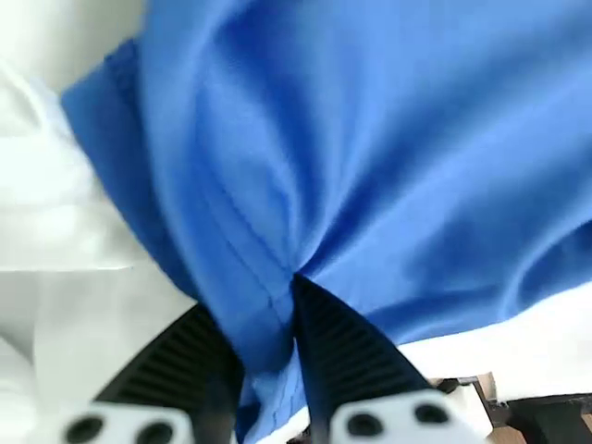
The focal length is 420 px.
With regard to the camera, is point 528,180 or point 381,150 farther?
point 528,180

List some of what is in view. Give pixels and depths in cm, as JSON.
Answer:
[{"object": "blue shirt", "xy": [370, 157], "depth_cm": 12.7}]

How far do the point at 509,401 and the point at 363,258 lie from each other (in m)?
0.215

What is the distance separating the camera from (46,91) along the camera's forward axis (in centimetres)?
10.2

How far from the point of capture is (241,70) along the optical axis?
0.100 m

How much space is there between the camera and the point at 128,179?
0.357 feet

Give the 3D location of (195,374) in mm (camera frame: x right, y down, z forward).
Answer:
(-21, 32, 88)

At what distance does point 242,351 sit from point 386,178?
2.65 inches

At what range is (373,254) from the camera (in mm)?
156

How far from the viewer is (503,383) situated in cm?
26.6

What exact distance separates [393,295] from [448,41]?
10.2 cm

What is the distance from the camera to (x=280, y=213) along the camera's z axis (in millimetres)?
120

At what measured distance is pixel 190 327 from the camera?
0.101m

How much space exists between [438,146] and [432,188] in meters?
0.018

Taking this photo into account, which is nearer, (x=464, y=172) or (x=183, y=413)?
(x=183, y=413)

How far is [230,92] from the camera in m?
0.102

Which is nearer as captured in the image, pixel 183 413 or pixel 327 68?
pixel 183 413

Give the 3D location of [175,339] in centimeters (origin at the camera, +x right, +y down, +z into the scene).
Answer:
(-2.8, 2.7, 9.7)
